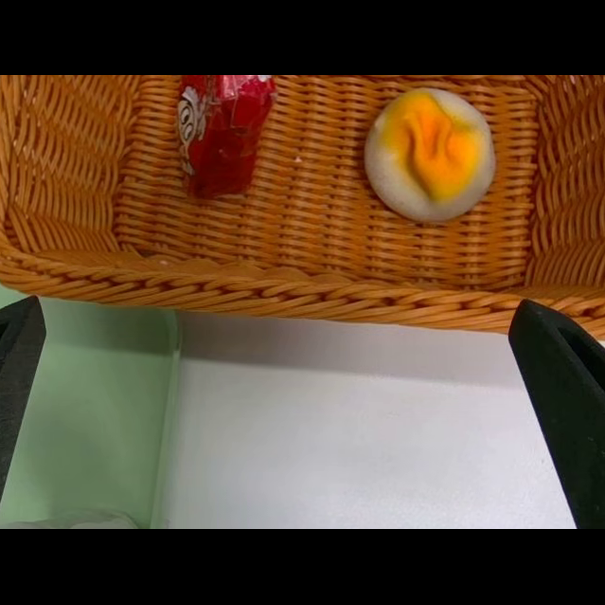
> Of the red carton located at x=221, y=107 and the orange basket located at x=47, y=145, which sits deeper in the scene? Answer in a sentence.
Between the orange basket located at x=47, y=145 and the red carton located at x=221, y=107, the one that lies farther from the camera is the orange basket.
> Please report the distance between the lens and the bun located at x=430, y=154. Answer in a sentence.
The distance from the camera to the bun located at x=430, y=154 is 30.7cm.
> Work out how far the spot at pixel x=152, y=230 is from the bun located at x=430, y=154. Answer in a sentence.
The vector from the spot at pixel x=152, y=230 to the bun located at x=430, y=154 has a length of 14.9cm.
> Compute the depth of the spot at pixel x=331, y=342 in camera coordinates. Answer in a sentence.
From the viewpoint of this photo, the spot at pixel x=331, y=342 is 33.2cm away.
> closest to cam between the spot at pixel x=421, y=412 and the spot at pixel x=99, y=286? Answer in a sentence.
Depth-wise, of the spot at pixel x=421, y=412 and the spot at pixel x=99, y=286, the nearer is the spot at pixel x=99, y=286.
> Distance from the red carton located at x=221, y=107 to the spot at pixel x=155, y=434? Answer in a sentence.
Between the spot at pixel x=155, y=434 and the red carton located at x=221, y=107, the distance is 16.8cm.
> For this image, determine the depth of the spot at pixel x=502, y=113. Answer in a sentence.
Seen from the camera, the spot at pixel x=502, y=113 lies at a depth of 35.2cm.
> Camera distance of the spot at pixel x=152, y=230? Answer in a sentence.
The spot at pixel x=152, y=230 sits 33.6cm from the camera.
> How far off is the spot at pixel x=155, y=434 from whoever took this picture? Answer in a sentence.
The spot at pixel x=155, y=434 is at a depth of 31.5cm.
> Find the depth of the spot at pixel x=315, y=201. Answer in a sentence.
From the viewpoint of this photo, the spot at pixel x=315, y=201 is 34.1cm away.
